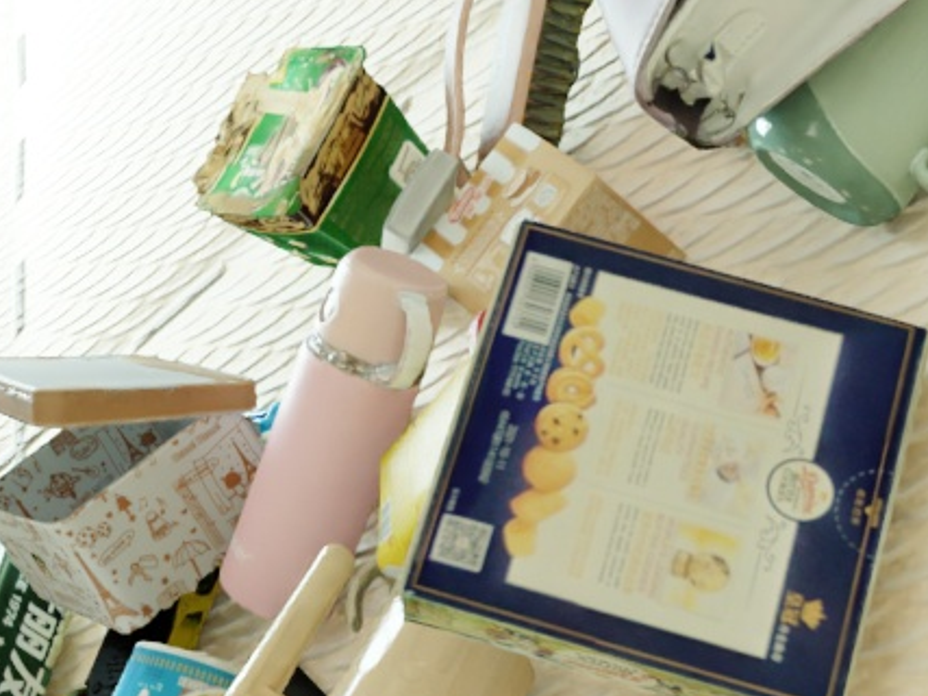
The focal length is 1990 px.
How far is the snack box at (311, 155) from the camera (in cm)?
121.1
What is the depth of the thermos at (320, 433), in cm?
103.0
